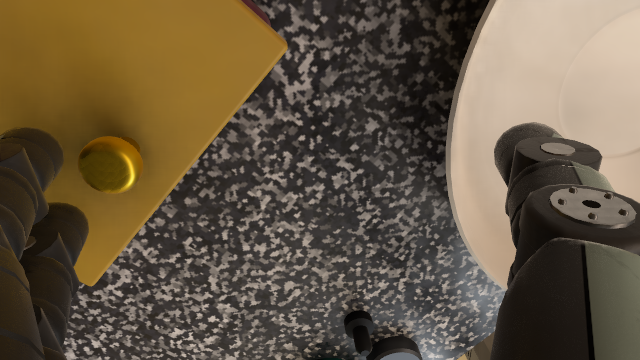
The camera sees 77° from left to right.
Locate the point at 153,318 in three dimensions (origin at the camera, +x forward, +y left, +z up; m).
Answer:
(0.289, 0.120, -0.100)

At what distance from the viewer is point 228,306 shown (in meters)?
0.29

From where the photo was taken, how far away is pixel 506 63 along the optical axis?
0.21 meters

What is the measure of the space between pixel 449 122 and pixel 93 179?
5.73 inches

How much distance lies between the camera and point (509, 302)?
78mm

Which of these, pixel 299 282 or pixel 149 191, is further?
pixel 299 282

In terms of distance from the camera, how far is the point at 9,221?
0.09 m

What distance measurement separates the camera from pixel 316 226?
26.5cm

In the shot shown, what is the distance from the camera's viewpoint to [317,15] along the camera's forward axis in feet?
0.68

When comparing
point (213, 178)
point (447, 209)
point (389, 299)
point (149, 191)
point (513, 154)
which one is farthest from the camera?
point (389, 299)

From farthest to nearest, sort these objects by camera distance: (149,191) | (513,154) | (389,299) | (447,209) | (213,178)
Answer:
(389,299) > (447,209) > (213,178) > (149,191) > (513,154)

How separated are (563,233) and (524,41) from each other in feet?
0.51

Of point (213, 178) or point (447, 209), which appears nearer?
point (213, 178)

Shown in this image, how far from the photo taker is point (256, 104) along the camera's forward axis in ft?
0.74

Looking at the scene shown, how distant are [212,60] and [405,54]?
0.11 m

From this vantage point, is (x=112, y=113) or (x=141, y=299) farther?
(x=141, y=299)

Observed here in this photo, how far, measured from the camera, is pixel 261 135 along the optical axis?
234 millimetres

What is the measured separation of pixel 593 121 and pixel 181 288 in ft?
0.94

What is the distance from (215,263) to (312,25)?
0.543 ft

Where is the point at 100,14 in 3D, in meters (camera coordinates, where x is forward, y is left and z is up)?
(0.144, 0.079, 0.060)

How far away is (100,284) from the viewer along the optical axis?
27.1cm

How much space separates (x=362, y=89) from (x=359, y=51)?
0.02m

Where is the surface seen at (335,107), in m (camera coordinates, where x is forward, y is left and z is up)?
(0.230, -0.009, 0.042)
